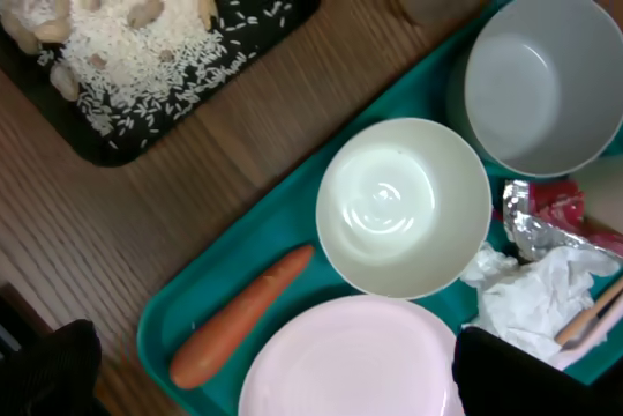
Please tell me how far I should go up or down in the gripper's own frame to center on the carrot @ (205, 350). Give it in metres. -> 0.129 m down
In this picture, the black tray @ (111, 150) is left of the gripper or right? -> left
How far must I translate sideways so my jaws align with the carrot @ (205, 350)? Give it in metres. -> 0.049 m left
0.25 m forward along the gripper axis — would that still leave it short of the carrot @ (205, 350)? -> no
Would moving the gripper 0.3 m in its pointing direction leave it still before the black tray @ (111, 150)? -> no
